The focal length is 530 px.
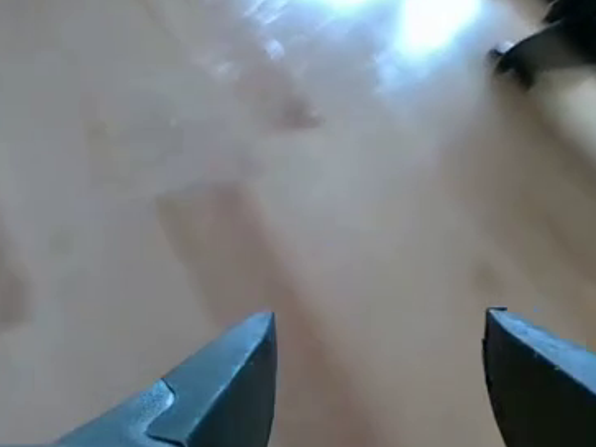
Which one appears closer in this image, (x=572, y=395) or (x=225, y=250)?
(x=572, y=395)

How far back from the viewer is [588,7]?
338 millimetres

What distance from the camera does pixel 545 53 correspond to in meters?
0.349

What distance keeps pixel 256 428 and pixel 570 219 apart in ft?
0.746

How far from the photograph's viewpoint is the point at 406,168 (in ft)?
0.790

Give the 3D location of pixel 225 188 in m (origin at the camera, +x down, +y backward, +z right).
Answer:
(-0.013, -0.197, -0.026)

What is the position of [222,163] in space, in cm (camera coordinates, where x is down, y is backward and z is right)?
(-2.2, -20.5, -2.8)

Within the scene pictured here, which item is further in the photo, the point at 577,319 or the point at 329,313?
the point at 577,319

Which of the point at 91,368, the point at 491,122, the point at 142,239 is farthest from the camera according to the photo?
the point at 491,122

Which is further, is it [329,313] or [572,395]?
[329,313]

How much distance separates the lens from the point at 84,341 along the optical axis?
0.146m

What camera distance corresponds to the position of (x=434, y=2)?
1.216ft

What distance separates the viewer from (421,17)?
34.7cm

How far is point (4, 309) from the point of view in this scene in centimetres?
14.4

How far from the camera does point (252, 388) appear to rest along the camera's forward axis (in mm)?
83

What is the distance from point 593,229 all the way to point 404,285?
0.428ft

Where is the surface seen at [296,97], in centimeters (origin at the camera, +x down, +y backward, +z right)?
(-5.7, -24.6, 0.0)

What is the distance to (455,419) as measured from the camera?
0.546ft

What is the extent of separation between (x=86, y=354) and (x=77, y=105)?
0.322ft

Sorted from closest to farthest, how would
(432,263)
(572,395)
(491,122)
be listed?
(572,395), (432,263), (491,122)

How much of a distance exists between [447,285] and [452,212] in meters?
0.042

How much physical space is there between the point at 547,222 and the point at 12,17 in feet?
0.817

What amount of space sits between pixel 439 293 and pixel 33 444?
0.454 feet
